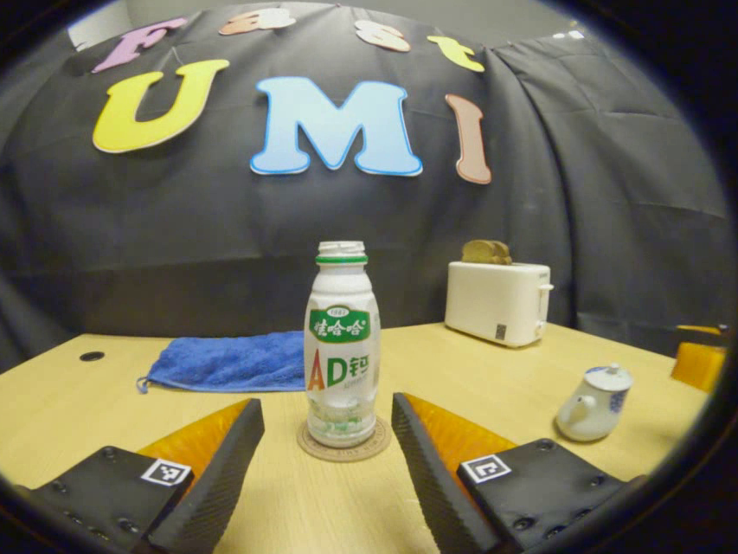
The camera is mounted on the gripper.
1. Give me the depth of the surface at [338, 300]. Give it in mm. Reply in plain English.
Seen from the camera, the surface at [338, 300] lies at a depth of 189 mm.
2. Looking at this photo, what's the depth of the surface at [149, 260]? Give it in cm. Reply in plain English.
The distance between the lens and the surface at [149, 260] is 43.9 cm.
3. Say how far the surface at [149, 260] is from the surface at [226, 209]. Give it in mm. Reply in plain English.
Taking depth into account, the surface at [149, 260] and the surface at [226, 209] are 206 mm apart.
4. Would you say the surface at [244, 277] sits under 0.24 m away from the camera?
No.
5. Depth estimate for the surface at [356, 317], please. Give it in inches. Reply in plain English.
The surface at [356, 317] has a depth from the camera of 7.5 in.
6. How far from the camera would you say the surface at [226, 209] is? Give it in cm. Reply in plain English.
In this image, the depth of the surface at [226, 209] is roughly 47.1 cm.
